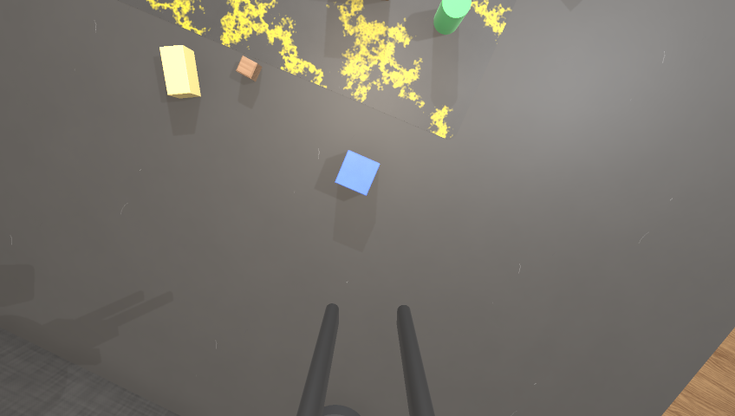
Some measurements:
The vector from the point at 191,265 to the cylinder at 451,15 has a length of 17.1 inches.
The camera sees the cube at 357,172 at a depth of 14.8 inches.
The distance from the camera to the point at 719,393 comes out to 54.4 inches.
